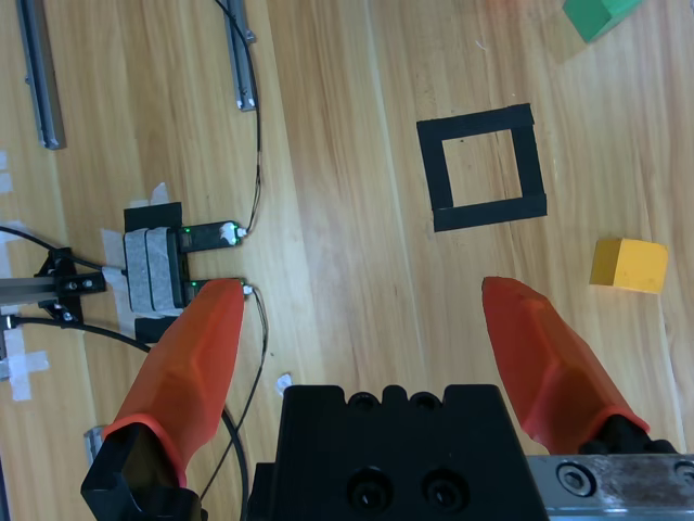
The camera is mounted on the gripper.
How far is the spot at pixel column 158, row 371 away from the square at pixel column 436, row 175?
Answer: 33.3 cm
Looking at this photo, would you say the spot at pixel column 280, row 301 is nearer to the camera than the spot at pixel column 585, row 420? Reply YES or NO.
Answer: NO
Estimate, in the real 3D scene, the distance from the spot at pixel column 586, row 157 to the spot at pixel column 193, row 360.
Answer: 39.4 cm
Camera distance of the square at pixel column 436, row 175?
Answer: 38.6 cm
For this photo, is the spot at pixel column 193, row 360 or the spot at pixel column 288, row 379 closer to the camera?
Answer: The spot at pixel column 193, row 360
